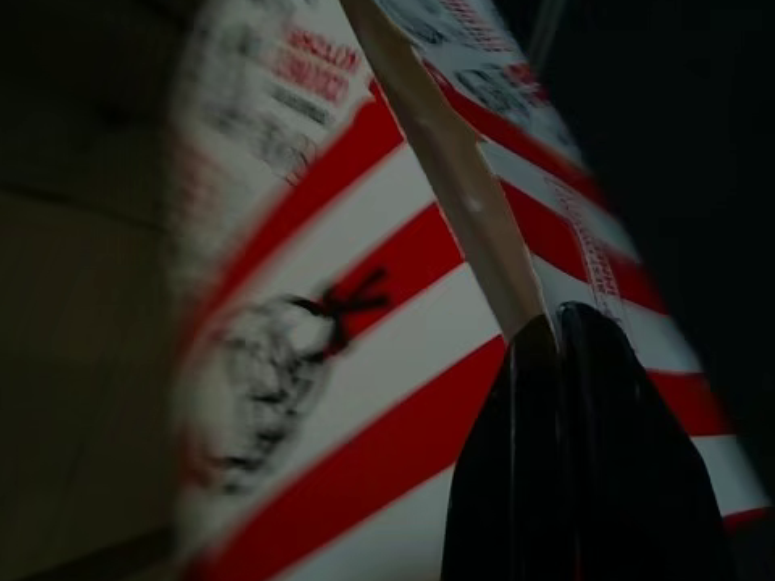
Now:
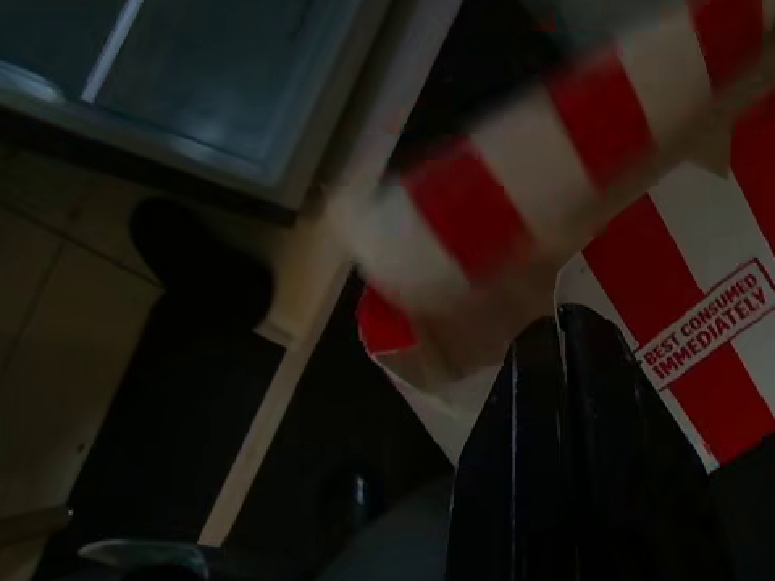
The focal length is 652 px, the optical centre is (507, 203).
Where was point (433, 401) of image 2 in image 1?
moved
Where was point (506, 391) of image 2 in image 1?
on the gripper
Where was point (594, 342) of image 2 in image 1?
on the gripper
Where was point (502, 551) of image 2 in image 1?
on the gripper
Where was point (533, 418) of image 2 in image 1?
on the gripper
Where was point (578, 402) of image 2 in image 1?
on the gripper
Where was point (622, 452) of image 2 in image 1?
on the gripper
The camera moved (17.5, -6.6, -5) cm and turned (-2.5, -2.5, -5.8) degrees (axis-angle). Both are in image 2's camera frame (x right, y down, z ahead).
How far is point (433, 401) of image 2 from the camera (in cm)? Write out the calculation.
In image 1: it moved, so can't triangulate
Depth ≈ 11.4 cm
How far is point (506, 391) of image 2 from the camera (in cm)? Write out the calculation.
In image 1: it moves with the camera, so can't triangulate
Depth ≈ 8.3 cm
